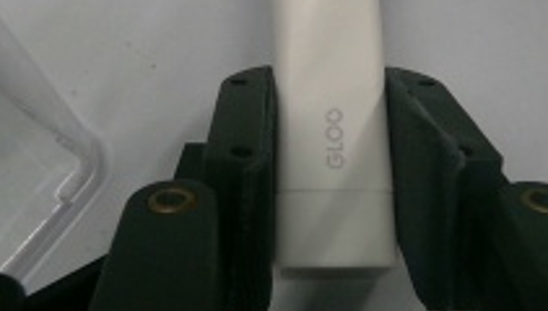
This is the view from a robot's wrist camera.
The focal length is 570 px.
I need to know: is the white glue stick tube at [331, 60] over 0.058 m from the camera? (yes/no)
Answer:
yes
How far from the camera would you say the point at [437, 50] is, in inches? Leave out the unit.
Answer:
5
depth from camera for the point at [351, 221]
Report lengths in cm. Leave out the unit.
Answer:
8
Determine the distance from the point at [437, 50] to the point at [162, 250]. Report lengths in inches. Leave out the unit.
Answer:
3
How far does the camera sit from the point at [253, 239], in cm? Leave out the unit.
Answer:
7
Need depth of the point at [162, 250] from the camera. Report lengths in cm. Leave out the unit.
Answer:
6
